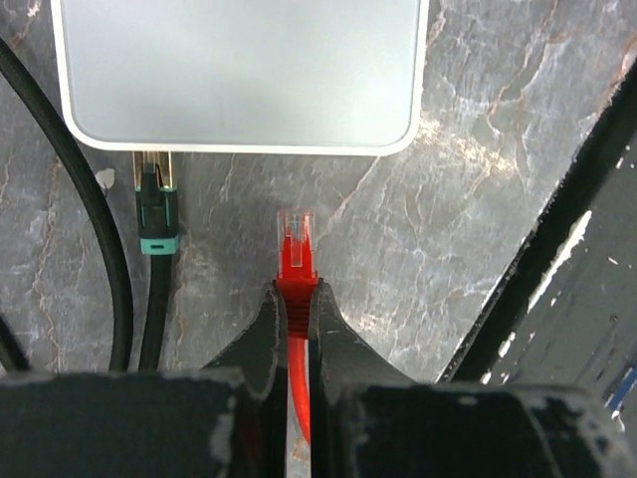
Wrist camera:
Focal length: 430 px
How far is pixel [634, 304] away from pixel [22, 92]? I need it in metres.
0.238
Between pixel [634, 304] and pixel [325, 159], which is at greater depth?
pixel [634, 304]
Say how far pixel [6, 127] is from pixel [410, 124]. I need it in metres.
0.131
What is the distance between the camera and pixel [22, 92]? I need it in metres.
0.129
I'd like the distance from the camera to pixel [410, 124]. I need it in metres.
0.130
